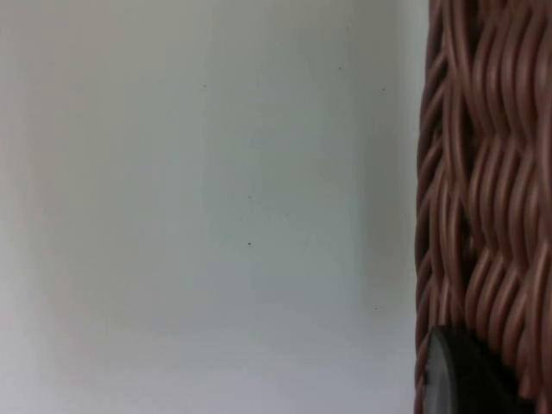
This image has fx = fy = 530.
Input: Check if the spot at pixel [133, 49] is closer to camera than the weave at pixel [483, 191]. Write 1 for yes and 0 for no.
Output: 0
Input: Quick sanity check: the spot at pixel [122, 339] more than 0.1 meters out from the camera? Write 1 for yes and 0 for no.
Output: 1
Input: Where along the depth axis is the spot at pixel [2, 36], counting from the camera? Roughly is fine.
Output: It's 0.24 meters away.
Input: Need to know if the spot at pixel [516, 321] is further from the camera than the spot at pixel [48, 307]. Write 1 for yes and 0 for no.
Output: 0
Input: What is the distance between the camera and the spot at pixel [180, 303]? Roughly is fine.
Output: Maybe 0.28 meters.
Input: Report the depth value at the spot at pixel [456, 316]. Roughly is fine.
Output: Looks like 0.11 meters.
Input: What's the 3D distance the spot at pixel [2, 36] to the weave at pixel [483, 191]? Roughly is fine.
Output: Somewhere around 0.23 meters.
